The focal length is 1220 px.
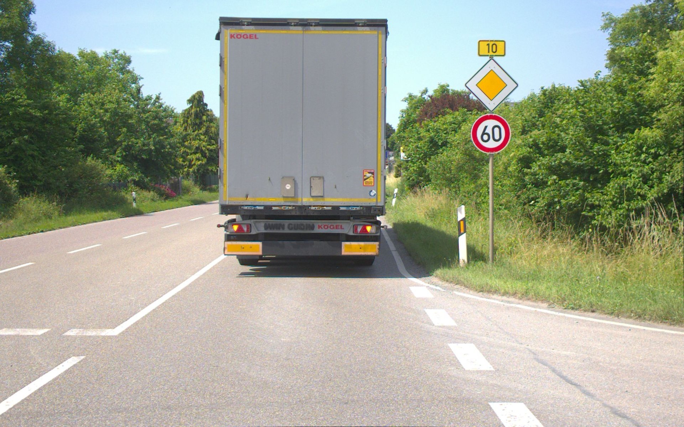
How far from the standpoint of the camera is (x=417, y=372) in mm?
9743

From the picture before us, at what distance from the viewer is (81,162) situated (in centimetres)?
4869

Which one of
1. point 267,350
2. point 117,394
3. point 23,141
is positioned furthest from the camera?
point 23,141

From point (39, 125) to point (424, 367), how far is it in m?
40.1

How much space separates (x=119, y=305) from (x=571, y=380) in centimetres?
681

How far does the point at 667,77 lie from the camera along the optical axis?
876 inches

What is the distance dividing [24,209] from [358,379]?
34.6 m

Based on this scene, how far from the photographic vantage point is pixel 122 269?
20.3 meters

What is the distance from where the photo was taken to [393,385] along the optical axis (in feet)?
30.3

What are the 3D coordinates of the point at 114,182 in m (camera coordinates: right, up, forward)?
(-10.22, 1.21, 55.31)

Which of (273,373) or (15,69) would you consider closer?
(273,373)

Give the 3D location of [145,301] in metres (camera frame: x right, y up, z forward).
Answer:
(-2.40, -1.14, 15.06)

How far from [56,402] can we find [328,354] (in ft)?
9.76

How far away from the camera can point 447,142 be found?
55749mm

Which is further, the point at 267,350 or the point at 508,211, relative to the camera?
the point at 508,211

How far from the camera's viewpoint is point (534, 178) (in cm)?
3063

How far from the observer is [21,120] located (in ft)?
154

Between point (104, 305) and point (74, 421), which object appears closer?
point (74, 421)

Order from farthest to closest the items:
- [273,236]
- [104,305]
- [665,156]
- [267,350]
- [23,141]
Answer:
[23,141]
[665,156]
[273,236]
[104,305]
[267,350]

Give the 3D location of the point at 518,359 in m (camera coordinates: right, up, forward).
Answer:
(1.54, -1.29, 10.51)

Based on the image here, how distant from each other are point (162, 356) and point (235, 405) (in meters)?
2.37

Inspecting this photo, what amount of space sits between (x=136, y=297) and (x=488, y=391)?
750 centimetres

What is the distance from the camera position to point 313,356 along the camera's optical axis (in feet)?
34.9
